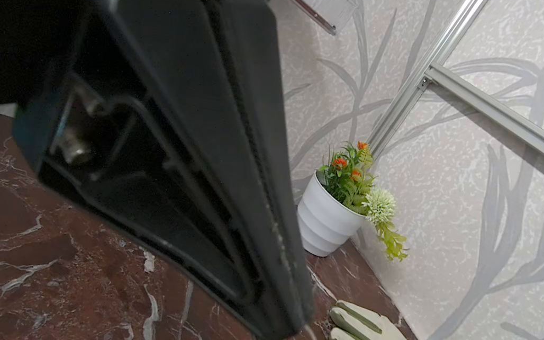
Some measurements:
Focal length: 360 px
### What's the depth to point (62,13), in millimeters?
Approximately 75 millimeters.

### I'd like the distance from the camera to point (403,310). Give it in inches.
Approximately 27.2 inches.

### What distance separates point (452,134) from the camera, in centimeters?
Approximately 70.5 centimeters.

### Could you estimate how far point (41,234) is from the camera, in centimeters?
Approximately 40.6 centimeters.

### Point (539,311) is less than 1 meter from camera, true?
Yep.

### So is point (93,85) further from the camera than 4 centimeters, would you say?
Yep.

